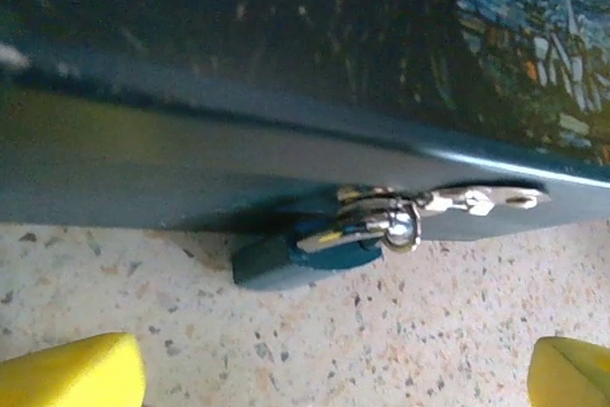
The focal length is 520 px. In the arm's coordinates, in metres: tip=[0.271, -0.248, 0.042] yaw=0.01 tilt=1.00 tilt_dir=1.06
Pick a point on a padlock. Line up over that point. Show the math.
Padlock: pixel (290, 257)
Going straight down, the gripper lands at: (248, 361)
Gap right in the picture ~ -0.007 m (measured parallel to the ground, though from here the point appears right of the landing spot)
Gap up in the picture ~ 0.019 m
Picture right, in the arm's axes = (cos(yaw), sin(yaw)) = (cos(0.01), sin(0.01)) = (1.000, 0.010)
Picture up, in the arm's axes = (-sin(yaw), cos(yaw)) = (-0.010, 1.000)
Move = gap right * picture right + gap up * picture up = -0.007 * (1.000, 0.010) + 0.019 * (-0.010, 1.000) = (-0.007, 0.019) m
New position = tip + move = (0.271, -0.248) + (-0.007, 0.019) = (0.264, -0.229) m
Length of the move = sqrt((-0.007)**2 + 0.019**2) = 0.02025 m
Lined up before moving (within 0.02 m)? 0.02025 >= 0.02, so no
